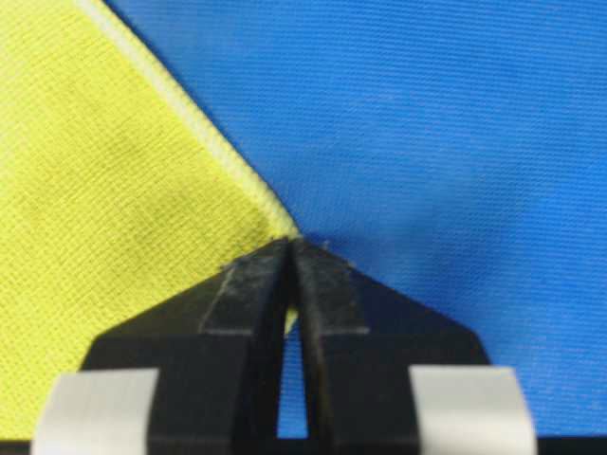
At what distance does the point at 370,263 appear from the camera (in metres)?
0.148

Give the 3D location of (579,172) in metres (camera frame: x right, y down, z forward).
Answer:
(0.065, -0.015, 0.144)

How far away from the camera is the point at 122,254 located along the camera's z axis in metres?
0.163

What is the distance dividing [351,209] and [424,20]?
0.047 meters

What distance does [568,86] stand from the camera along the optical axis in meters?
0.144

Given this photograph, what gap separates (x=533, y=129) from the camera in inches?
5.68

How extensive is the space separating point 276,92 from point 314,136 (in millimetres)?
14

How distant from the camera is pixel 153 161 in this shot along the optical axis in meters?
0.164

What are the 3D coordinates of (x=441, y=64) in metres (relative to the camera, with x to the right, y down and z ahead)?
(0.033, -0.040, 0.144)

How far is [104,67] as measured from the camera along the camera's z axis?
0.542 ft

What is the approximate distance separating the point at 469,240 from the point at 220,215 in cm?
6.4

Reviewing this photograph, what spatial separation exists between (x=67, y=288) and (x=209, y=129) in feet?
0.184

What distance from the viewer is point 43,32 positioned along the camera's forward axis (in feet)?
0.543

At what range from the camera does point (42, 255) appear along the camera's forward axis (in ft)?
0.534

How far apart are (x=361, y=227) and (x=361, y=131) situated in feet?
0.074

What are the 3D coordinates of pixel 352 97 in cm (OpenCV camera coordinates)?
(1.2, -3.3, 14.5)

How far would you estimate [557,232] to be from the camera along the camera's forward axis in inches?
5.68

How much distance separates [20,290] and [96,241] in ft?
0.078
